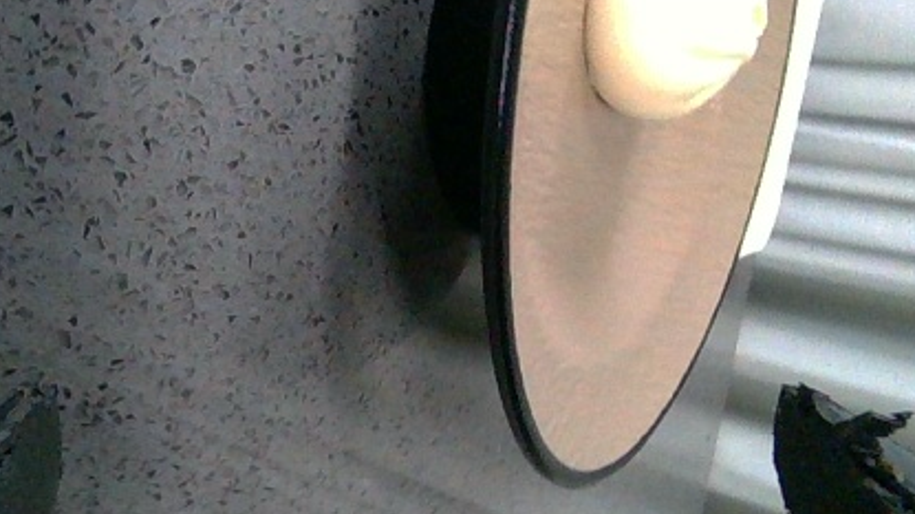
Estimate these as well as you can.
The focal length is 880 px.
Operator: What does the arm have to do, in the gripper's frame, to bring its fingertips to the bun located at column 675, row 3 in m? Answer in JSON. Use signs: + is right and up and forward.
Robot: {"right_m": 0.077, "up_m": 0.007, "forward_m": 0.136}
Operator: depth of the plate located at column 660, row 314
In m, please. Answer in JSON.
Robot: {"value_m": 0.288}
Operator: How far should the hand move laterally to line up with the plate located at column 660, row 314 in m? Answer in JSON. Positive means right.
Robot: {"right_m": 0.100}
